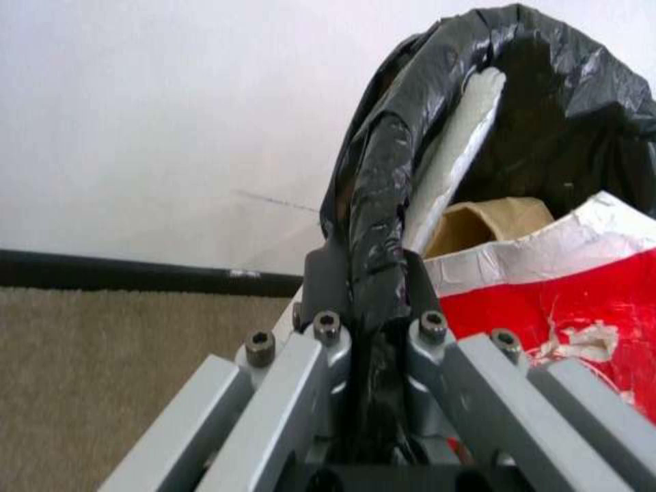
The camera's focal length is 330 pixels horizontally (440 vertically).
Between the surface at <33, 32> and the surface at <143, 159>, the lens is nearest to the surface at <33, 32>.
As far as I can tell, the surface at <245, 268> is fifty-six centimetres from the camera.
From the camera's viewpoint, the farther of the surface at <200, 344> and the surface at <37, 266> is the surface at <200, 344>.
Relative to the camera, the surface at <7, 350> is deeper than the surface at <215, 74> by seven centimetres.
Taking depth into account, the surface at <7, 350> and the surface at <33, 32> are thirty centimetres apart.
The distance of the surface at <245, 268> from the surface at <200, 344> is about eleven centimetres.
